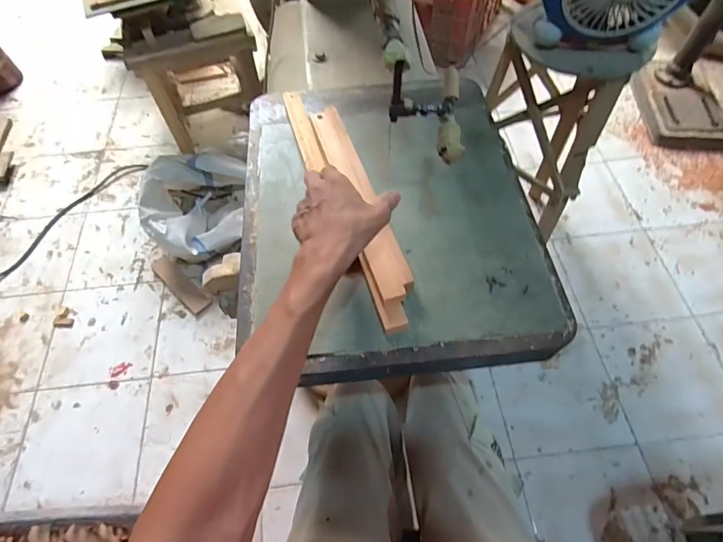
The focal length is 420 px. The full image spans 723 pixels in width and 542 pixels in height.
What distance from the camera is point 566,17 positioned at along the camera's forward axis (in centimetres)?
73.9

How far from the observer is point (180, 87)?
1.715m

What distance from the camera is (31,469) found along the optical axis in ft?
3.334

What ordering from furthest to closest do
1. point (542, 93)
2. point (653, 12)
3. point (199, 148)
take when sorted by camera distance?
point (199, 148), point (542, 93), point (653, 12)

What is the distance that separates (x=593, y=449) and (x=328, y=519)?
0.792 m

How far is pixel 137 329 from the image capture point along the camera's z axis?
1207 millimetres

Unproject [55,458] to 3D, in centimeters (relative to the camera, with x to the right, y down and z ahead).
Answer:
(-75.5, 46.4, 103.3)

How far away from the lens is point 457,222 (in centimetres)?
51.9

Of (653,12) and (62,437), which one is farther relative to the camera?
(62,437)

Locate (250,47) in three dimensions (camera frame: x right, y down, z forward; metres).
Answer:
(-0.360, -0.723, 1.341)

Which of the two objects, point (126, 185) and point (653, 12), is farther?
point (126, 185)

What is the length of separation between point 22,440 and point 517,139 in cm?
171.4

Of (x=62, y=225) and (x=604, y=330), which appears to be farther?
(x=62, y=225)

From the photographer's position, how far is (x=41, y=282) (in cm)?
130.0

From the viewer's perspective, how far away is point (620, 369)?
1101 millimetres

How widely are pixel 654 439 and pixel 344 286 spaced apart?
983mm

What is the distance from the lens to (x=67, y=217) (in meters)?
1.419

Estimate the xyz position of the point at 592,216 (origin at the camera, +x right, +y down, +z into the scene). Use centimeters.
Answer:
(75.2, -17.9, 138.1)

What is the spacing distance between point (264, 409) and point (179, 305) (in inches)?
41.74

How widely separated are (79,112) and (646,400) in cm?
217.6

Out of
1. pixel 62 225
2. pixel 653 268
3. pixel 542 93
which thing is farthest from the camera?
pixel 62 225

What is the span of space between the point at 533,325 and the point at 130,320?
45.60 inches

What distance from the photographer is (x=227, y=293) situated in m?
0.546
